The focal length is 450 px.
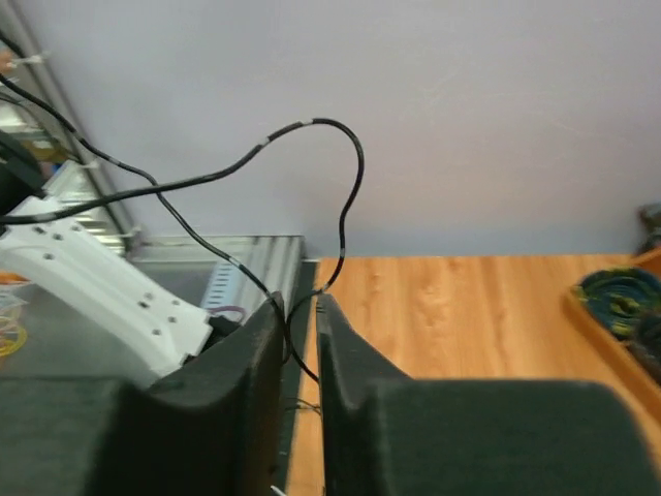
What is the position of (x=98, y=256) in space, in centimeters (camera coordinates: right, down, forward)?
(-20.2, 0.8, 38.1)

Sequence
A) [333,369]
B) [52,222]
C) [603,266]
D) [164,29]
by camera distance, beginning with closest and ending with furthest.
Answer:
[333,369]
[52,222]
[164,29]
[603,266]

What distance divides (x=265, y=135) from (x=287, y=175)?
0.229 ft

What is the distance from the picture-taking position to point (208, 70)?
1.834 ft

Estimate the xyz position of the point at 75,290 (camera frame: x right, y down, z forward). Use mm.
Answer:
(-212, 36, 363)

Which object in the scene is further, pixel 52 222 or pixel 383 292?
pixel 383 292

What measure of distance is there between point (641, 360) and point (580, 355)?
0.268ft

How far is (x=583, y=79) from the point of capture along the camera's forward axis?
528mm

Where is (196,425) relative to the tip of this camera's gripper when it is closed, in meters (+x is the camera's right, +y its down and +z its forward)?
(-0.004, 0.000, -0.104)

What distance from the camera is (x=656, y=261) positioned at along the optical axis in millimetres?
558

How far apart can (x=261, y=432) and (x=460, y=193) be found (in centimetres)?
61.7

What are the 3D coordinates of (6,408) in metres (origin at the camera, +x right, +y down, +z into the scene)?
(-0.024, 0.012, 0.032)

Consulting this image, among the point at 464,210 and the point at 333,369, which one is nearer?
the point at 333,369

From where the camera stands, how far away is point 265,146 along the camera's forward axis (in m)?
0.627

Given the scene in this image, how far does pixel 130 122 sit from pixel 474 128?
476 millimetres

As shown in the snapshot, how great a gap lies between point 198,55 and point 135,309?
0.334m

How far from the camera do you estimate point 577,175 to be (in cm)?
61.8

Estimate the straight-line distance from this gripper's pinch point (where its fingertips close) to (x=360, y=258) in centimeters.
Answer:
55.2

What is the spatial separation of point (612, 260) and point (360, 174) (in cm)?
38.3

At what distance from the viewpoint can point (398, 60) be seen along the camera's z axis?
531 mm

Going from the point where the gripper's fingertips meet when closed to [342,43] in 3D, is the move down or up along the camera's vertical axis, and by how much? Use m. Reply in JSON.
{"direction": "up", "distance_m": 0.260}

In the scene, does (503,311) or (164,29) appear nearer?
(164,29)

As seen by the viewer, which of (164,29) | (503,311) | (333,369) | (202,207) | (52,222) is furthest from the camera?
(202,207)

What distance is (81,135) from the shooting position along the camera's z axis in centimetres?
63.4

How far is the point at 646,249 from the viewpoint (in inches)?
24.78

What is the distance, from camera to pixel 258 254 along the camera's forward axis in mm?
726

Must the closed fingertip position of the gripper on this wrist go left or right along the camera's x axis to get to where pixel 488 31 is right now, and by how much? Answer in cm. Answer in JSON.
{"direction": "right", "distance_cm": 18.6}
